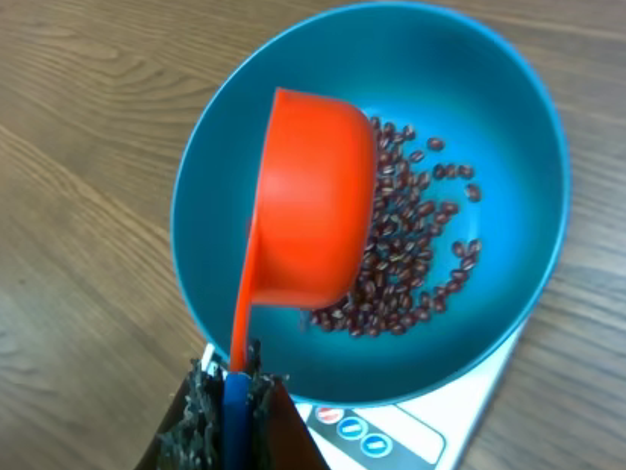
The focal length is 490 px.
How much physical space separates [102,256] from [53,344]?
0.089 meters

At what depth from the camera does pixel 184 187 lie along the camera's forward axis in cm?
24.1

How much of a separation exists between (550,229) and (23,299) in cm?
43.3

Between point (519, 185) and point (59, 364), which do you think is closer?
point (519, 185)

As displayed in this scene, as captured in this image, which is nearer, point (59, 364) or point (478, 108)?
point (478, 108)

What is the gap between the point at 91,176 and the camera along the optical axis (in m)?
0.418

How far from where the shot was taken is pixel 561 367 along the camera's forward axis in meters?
0.250

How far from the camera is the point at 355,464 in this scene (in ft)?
0.866

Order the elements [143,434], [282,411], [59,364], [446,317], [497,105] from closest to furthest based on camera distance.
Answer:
[282,411], [497,105], [446,317], [143,434], [59,364]

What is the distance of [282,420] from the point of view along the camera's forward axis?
72mm

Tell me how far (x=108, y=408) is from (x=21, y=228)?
0.209 m

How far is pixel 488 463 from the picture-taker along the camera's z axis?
0.837 ft

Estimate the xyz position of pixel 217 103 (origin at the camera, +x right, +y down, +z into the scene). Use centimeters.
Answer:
(-4.8, -6.5, 23.9)

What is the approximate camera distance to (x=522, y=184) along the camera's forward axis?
218 mm

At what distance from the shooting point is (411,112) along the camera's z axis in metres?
0.258

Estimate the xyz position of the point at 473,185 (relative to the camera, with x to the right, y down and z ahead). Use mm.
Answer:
(74, -23, 240)

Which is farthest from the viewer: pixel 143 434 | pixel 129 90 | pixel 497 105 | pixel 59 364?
pixel 129 90

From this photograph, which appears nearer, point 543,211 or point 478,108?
point 543,211

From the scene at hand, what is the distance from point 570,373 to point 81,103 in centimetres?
43.9

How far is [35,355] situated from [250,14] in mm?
341

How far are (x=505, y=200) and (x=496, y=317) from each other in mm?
59

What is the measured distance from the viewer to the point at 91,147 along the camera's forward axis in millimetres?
426

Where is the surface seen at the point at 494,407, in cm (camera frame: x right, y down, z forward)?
(8.8, 8.5, 25.9)
